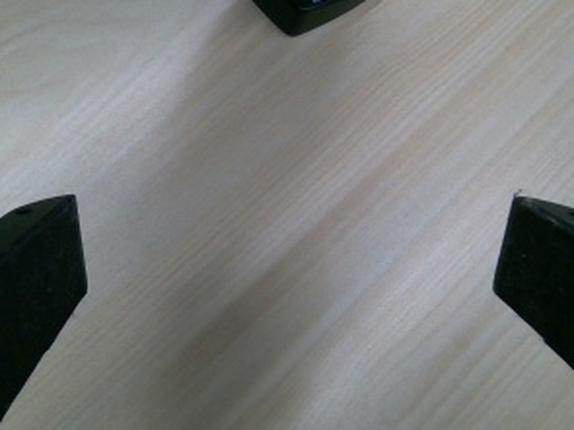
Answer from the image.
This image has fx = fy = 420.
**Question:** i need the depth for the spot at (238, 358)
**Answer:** 140 mm.

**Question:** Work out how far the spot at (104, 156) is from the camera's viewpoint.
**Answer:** 144 mm.

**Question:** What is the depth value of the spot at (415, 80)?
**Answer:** 171 mm.

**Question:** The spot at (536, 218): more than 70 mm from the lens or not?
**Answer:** Yes.

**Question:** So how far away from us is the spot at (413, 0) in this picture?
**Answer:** 178 mm.

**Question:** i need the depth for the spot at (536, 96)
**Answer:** 180 mm.

